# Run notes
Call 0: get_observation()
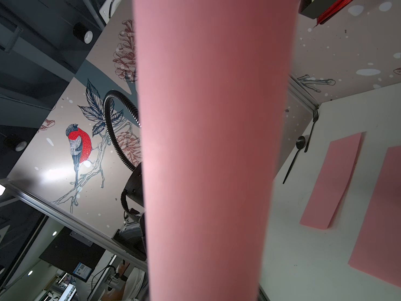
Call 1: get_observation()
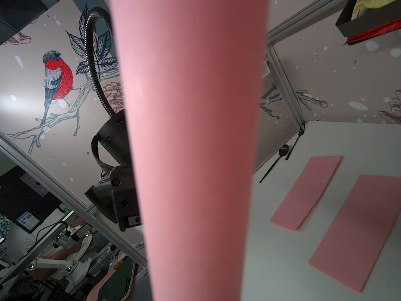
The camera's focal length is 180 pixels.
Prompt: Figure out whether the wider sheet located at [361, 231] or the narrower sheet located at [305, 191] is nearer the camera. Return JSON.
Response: {"answer": "wider sheet"}

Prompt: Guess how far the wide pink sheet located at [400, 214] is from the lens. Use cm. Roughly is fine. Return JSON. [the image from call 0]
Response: {"answer_cm": 37}

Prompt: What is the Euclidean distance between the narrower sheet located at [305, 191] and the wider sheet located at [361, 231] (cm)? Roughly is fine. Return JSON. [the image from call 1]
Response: {"answer_cm": 19}

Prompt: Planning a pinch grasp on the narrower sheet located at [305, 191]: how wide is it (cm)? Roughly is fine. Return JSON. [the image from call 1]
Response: {"answer_cm": 10}

